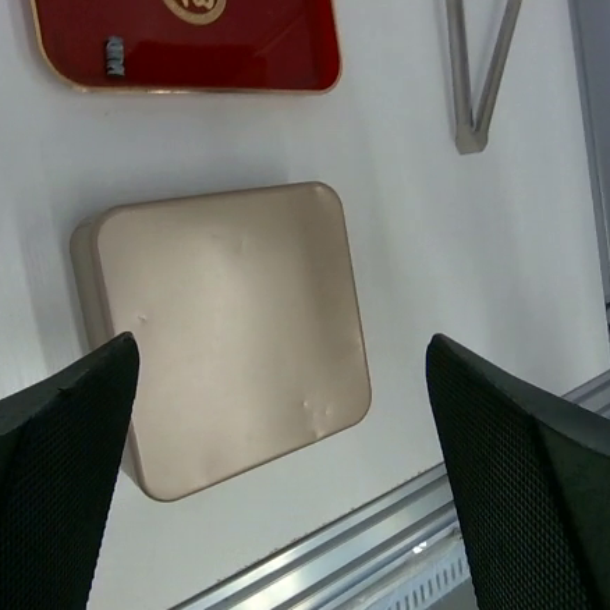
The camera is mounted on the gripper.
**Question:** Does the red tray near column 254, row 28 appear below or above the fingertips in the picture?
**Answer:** Above

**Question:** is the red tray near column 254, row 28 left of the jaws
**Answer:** Yes

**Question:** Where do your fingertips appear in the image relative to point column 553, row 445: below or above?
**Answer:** Above

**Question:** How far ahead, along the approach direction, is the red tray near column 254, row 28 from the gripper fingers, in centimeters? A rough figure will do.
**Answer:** 35 centimeters

